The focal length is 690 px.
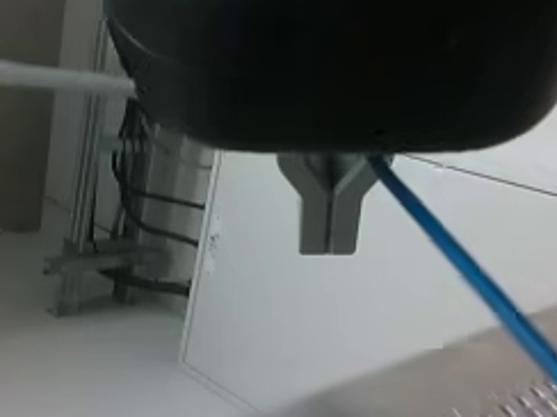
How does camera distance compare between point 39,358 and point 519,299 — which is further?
point 39,358

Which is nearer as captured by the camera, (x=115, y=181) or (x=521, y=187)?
(x=521, y=187)

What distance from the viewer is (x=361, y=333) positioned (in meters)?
1.392

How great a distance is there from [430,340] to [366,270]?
185mm

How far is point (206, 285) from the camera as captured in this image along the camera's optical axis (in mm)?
1692

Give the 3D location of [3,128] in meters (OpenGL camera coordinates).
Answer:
(-0.943, 0.274, -2.382)

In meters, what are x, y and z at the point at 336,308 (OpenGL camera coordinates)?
(0.120, -0.208, -1.432)

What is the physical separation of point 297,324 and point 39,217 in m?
1.445

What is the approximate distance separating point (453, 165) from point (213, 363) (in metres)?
0.786

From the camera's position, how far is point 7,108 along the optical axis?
2.375 metres

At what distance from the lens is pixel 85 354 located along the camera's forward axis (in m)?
1.702

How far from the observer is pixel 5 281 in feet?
6.755

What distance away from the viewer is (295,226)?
4.898ft

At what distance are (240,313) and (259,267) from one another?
0.126 meters

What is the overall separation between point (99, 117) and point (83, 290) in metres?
0.526

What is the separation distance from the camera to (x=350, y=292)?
140.7cm

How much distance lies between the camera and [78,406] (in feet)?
4.800

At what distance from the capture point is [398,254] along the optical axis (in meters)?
1.325

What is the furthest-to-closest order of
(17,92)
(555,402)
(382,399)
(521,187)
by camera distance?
(17,92), (521,187), (555,402), (382,399)

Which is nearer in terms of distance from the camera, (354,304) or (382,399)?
(382,399)

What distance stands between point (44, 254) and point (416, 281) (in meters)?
1.485

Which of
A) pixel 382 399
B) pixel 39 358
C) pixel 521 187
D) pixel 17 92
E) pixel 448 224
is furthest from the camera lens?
pixel 17 92

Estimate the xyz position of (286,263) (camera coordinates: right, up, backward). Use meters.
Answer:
(0.017, -0.120, -1.515)
